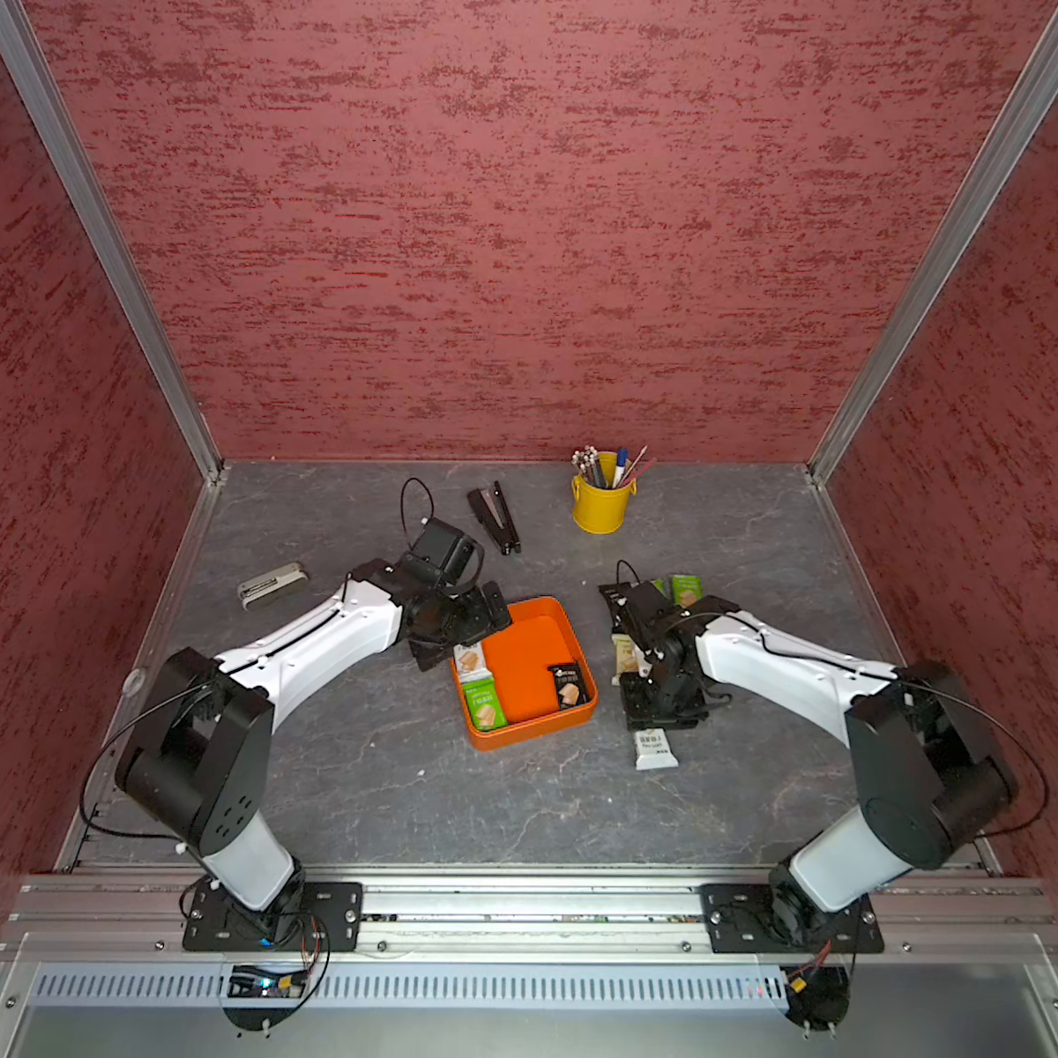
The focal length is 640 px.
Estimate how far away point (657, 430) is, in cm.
121.3
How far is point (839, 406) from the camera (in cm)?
116.4
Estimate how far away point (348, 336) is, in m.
1.052
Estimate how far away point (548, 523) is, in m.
1.155
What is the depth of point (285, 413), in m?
1.181
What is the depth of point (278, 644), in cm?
52.0
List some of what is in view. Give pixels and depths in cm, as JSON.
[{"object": "pens in cup", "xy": [614, 467], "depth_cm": 109.7}, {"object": "yellow pen cup", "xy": [599, 510], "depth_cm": 111.3}, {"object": "aluminium front rail", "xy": [407, 917], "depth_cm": 76.7}]
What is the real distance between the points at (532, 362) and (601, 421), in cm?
19.1
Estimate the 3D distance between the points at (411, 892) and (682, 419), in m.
0.892
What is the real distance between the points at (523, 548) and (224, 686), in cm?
67.0
